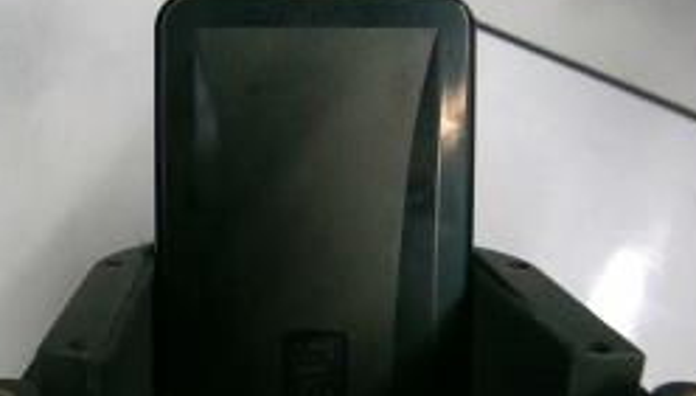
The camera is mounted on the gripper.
**Question:** Compare the spot at pixel (122, 54) with the spot at pixel (15, 338): which one is closer to the camera?
**Answer:** The spot at pixel (15, 338)

**Question:** Could you estimate how far the spot at pixel (206, 108) is from the camera?
**Answer:** 3 inches

**Question:** Estimate the distance between the camera and the spot at pixel (352, 363).
**Answer:** 3 inches

**Question:** At what distance from the camera does the spot at pixel (663, 214) appear?
**Answer:** 8 inches

**Question:** How far away from the viewer does the spot at pixel (683, 21) sit?
**Answer:** 10 inches

**Question:** Checking: how far is the spot at pixel (35, 321) from my camera right now?
**Answer:** 6 inches

**Question:** What is the direct line distance between the spot at pixel (352, 363) and the spot at pixel (683, 21)?
**Answer:** 9 inches

